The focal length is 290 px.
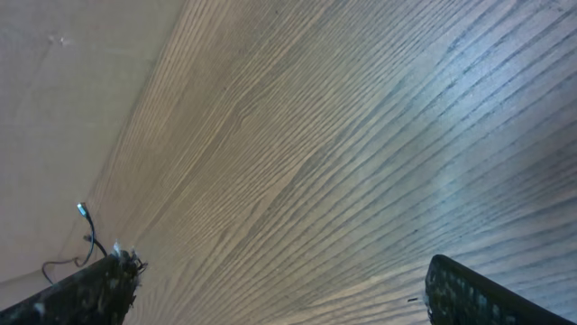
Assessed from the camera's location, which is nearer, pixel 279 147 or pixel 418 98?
pixel 418 98

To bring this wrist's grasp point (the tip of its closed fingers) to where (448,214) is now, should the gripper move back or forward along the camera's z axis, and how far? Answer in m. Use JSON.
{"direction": "forward", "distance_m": 0.119}

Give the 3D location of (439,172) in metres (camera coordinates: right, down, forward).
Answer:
(0.113, 0.009, 0.214)

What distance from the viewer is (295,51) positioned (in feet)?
0.900

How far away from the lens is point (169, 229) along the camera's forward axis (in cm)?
44.8

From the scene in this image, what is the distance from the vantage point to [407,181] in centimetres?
22.8

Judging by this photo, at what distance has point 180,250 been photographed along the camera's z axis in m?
0.436

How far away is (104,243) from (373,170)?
61.1 centimetres

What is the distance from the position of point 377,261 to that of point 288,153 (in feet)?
0.421

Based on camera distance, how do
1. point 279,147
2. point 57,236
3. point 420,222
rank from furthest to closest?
1. point 57,236
2. point 279,147
3. point 420,222

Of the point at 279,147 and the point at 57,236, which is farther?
the point at 57,236

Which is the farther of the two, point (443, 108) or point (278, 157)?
point (278, 157)

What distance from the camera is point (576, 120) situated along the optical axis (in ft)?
0.550

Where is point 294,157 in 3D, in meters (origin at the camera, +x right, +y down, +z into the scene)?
(0.008, -0.003, 0.290)

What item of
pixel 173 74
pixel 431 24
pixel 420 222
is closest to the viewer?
pixel 431 24

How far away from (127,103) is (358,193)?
1.295ft

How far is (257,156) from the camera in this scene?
1.050 feet

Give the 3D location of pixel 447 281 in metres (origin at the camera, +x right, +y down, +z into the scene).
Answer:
(0.046, 0.034, 0.083)

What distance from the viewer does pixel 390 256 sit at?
24.4 cm

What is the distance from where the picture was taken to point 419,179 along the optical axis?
0.222 metres

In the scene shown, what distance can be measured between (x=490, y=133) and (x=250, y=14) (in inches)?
9.60

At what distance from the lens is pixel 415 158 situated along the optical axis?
22.3 cm

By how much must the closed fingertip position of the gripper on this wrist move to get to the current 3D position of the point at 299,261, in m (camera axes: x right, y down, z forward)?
(0.015, 0.069, 0.208)

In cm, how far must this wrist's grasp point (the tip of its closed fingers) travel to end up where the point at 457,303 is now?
5.0

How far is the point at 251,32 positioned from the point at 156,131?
8.87 inches

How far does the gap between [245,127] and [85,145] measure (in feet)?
1.125

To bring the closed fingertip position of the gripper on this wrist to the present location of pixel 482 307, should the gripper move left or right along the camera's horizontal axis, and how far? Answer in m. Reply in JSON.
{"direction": "right", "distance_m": 0.047}
